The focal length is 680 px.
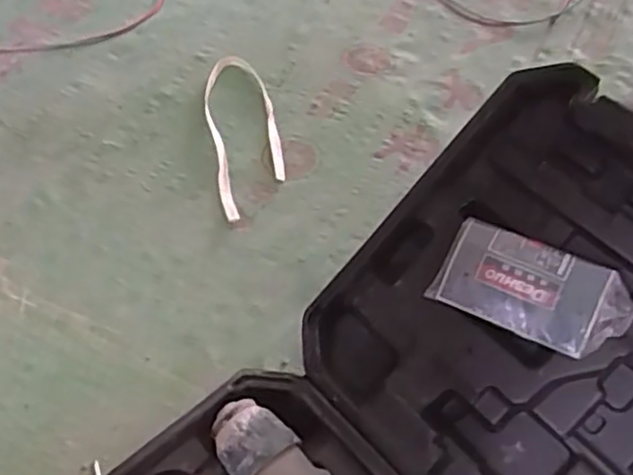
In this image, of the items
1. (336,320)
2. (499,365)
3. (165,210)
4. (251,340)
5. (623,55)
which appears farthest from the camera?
(623,55)

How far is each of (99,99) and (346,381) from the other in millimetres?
479

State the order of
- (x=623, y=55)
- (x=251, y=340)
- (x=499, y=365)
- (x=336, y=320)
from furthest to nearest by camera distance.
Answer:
(x=623, y=55), (x=251, y=340), (x=336, y=320), (x=499, y=365)

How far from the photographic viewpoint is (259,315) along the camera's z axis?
0.67 metres

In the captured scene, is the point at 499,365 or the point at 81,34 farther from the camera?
the point at 81,34

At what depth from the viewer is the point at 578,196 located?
548 millimetres

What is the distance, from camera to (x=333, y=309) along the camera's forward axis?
1.965 feet

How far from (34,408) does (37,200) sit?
0.24 metres

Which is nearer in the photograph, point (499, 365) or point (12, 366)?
point (499, 365)

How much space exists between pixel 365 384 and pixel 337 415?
51 mm

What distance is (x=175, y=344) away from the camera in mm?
653

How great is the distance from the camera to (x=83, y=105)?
0.83m

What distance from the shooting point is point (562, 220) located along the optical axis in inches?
21.92

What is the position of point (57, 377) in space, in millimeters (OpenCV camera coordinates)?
(-238, 129, 623)

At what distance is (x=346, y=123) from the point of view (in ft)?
2.72

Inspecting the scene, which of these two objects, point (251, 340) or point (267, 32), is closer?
point (251, 340)

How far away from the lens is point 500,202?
22.37 inches

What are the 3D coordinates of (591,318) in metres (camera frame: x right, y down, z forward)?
(0.200, 0.059, 0.502)

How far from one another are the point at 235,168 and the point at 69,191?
0.19m

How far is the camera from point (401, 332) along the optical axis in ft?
1.87

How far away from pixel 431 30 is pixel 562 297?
1.774 feet

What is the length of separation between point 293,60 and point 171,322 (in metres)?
0.40

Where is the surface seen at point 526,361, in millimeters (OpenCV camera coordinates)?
(161, 95, 527)
